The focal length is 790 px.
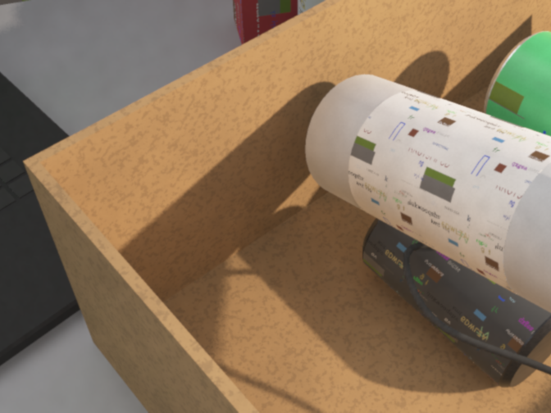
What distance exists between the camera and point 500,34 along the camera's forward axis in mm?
603

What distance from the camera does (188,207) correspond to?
0.472m

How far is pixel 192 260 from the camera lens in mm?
511

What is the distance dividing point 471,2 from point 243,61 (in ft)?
0.669

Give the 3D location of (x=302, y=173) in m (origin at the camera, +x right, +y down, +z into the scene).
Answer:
(0.018, -0.022, 0.535)

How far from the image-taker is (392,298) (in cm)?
51.7

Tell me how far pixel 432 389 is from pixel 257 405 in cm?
10.6

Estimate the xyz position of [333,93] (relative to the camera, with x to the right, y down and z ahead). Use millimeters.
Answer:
(33, -65, 458)

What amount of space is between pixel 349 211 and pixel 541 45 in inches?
6.70

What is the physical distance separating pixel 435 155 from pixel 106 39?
0.397 m

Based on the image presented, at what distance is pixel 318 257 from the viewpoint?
1.768 feet

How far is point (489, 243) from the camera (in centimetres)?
36.1

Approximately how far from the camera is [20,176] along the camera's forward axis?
0.577 meters

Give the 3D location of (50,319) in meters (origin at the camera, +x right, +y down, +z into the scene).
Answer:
(-0.142, 0.071, 0.502)

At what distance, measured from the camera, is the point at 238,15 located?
67.3 centimetres

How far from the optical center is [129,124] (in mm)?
395

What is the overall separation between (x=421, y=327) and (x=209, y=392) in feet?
0.735

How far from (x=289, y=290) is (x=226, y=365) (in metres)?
0.067
